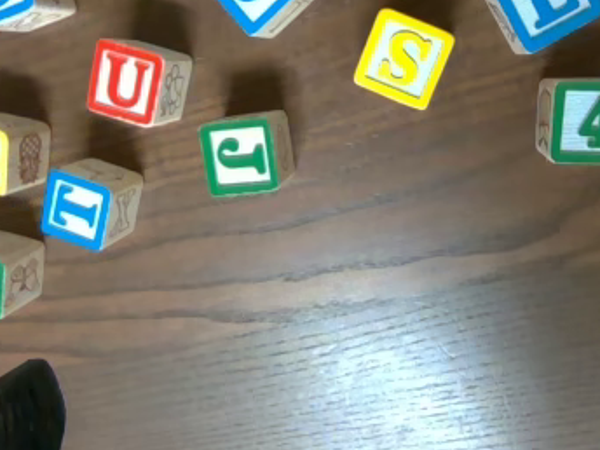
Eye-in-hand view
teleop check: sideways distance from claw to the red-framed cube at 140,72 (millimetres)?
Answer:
78 millimetres to the left.
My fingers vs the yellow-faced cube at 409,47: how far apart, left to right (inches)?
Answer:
1.1 inches to the right.
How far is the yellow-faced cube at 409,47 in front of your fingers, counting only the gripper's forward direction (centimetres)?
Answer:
Approx. 13.9 centimetres.
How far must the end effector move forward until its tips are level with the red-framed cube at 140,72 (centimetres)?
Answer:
Approx. 15.4 centimetres.
